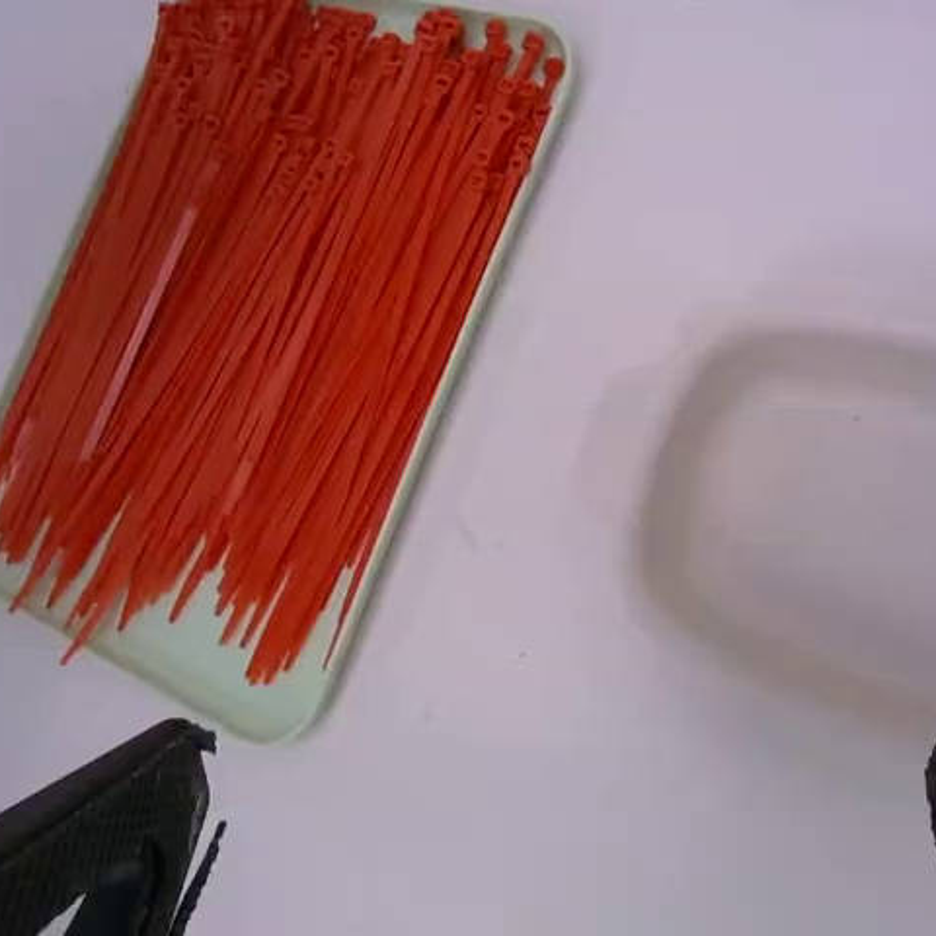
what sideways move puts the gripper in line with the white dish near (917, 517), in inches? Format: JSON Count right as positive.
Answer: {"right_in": 5.3}
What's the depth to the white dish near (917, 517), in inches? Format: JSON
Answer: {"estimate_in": 11.7}
